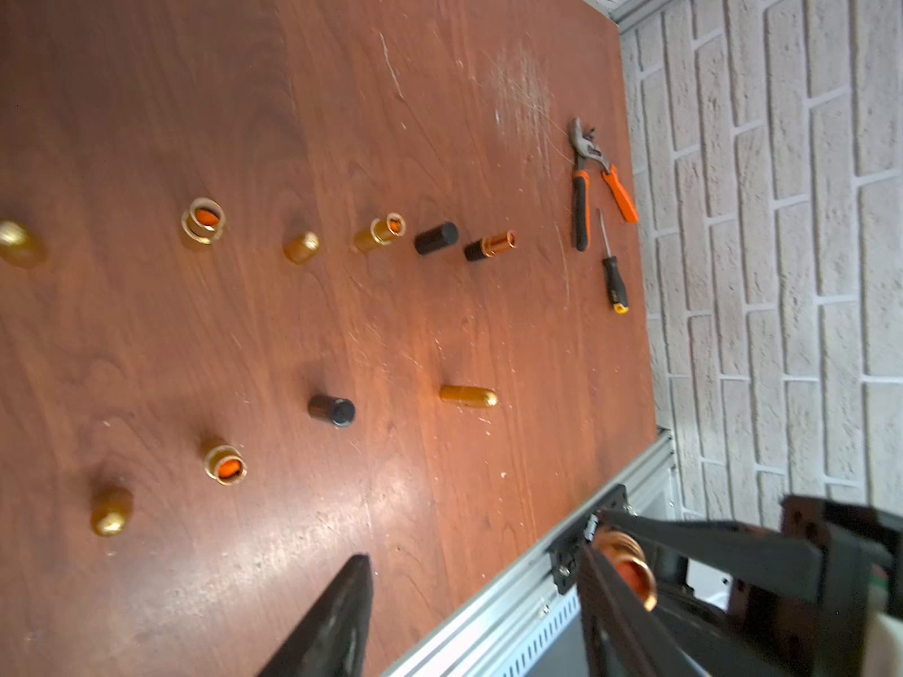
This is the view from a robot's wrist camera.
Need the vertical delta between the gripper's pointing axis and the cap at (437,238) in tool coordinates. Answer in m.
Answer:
Up by 0.013m.
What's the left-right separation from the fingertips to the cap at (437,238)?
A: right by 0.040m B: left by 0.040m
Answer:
B
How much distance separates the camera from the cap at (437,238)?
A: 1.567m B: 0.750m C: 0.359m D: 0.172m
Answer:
C
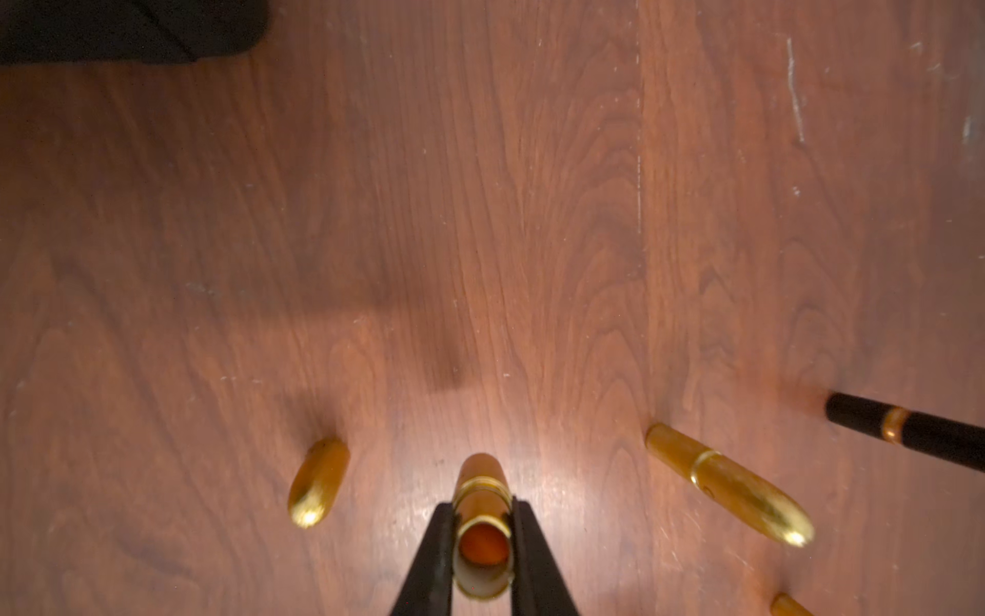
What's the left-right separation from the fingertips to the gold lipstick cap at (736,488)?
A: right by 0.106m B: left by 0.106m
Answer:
A
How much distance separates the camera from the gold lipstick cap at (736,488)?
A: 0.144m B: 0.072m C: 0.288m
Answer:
A
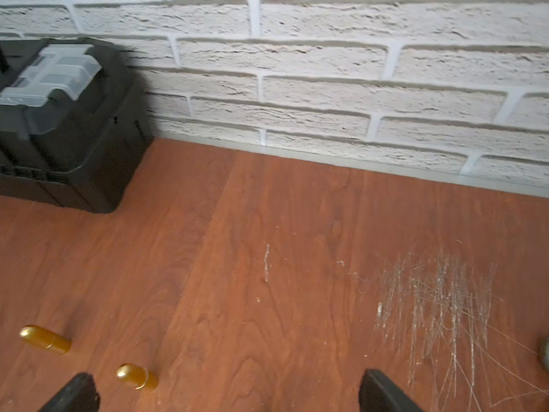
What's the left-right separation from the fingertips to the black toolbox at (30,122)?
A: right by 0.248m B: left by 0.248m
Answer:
B
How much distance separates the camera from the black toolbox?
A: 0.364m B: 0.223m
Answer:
A
